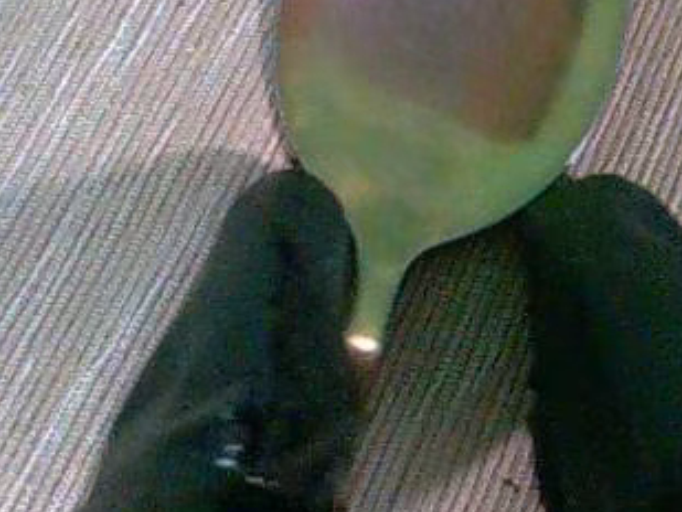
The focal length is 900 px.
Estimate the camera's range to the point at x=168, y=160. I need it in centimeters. about 10.2cm
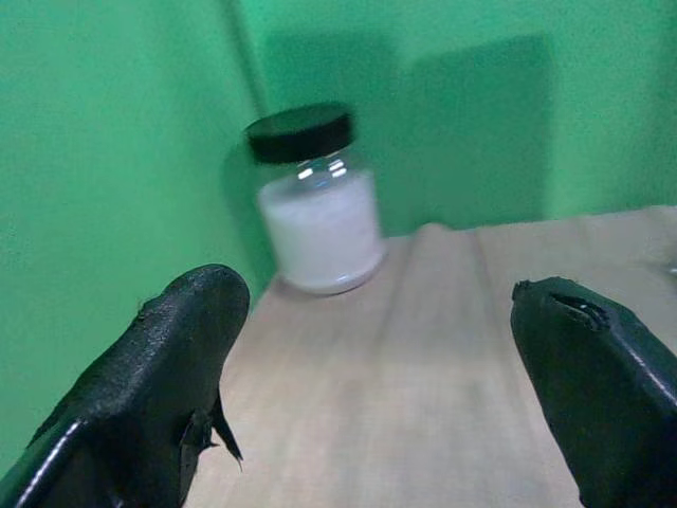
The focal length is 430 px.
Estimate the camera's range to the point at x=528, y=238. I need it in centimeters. about 42.5cm
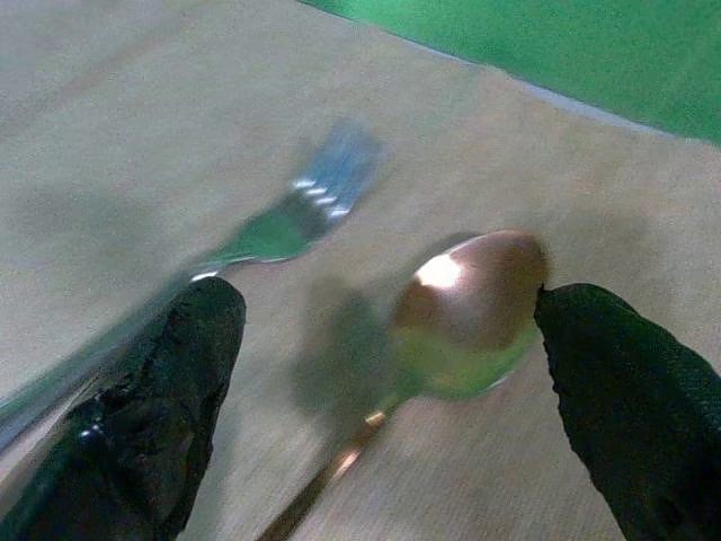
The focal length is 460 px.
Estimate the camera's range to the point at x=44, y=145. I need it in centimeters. about 18.8cm
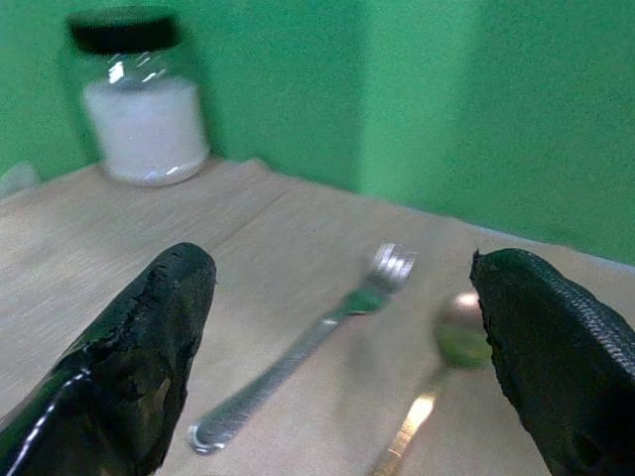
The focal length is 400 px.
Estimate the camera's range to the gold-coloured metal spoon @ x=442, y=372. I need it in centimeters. about 22.7cm
